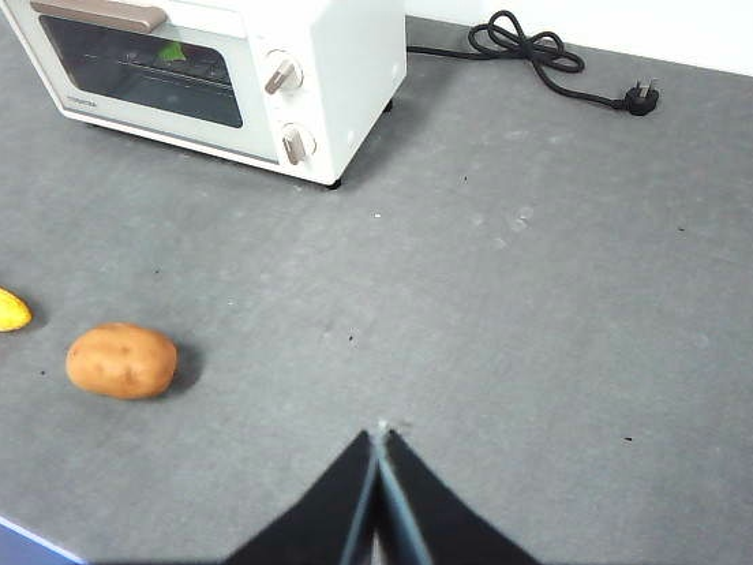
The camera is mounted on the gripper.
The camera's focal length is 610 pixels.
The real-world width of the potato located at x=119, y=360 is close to 6 cm.
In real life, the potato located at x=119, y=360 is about 9 cm long.
